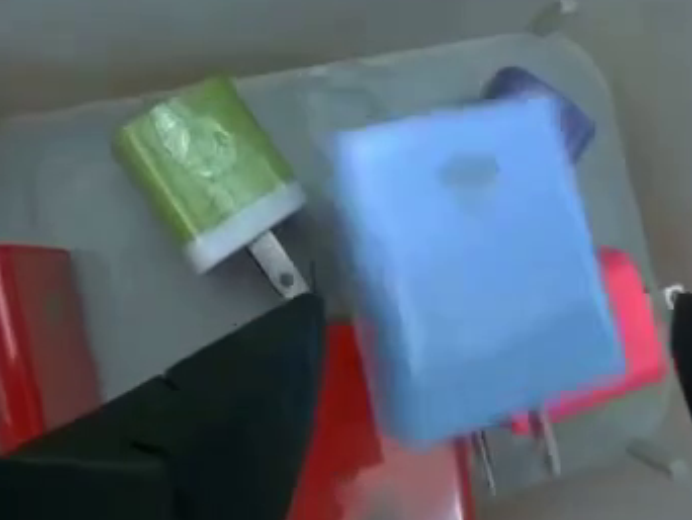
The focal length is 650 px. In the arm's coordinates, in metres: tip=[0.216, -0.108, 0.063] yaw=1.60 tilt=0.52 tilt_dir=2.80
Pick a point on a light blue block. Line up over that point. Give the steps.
Light blue block: pixel (419, 172)
Where the gripper would land: (417, 306)
Error right in the image ≈ -0.012 m
Error up in the image ≈ 0.025 m
Image right, in the arm's axes = (cos(yaw), sin(yaw)) = (cos(1.60), sin(1.60)) = (-0.029, 1.000)
Image up, in the arm's axes = (-sin(yaw), cos(yaw)) = (-1.000, -0.029)
Move = error right × image right + error up × image up = -0.012 × (-0.029, 1.000) + 0.025 × (-1.000, -0.029) = (-0.025, -0.013) m
Goal = tip + move = (0.216, -0.108) + (-0.025, -0.013) = (0.191, -0.121) m
Length of the move = √((-0.025)² + (-0.013)²) = 0.028 m
Lined up already (within 0.02 m)? 0.028 ≥ 0.02, so no
